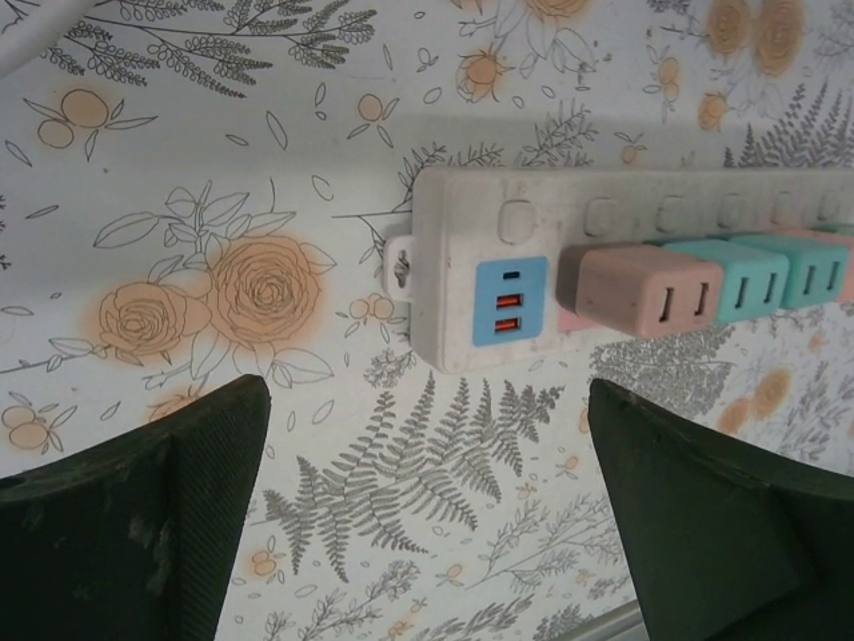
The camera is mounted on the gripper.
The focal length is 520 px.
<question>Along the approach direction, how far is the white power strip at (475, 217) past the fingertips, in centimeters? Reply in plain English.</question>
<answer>The remaining forward travel before the fingers are even with the white power strip at (475, 217) is 6.8 cm.</answer>
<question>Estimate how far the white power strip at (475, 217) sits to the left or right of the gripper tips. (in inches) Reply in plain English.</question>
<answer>Centering the tool tip on the white power strip at (475, 217) calls for a sideways translation of 0.7 in to the right.</answer>
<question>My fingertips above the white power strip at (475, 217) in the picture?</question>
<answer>No.</answer>
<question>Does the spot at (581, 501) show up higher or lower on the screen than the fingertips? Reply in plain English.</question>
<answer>In the camera image, the spot at (581, 501) appears lower than the fingertips.</answer>
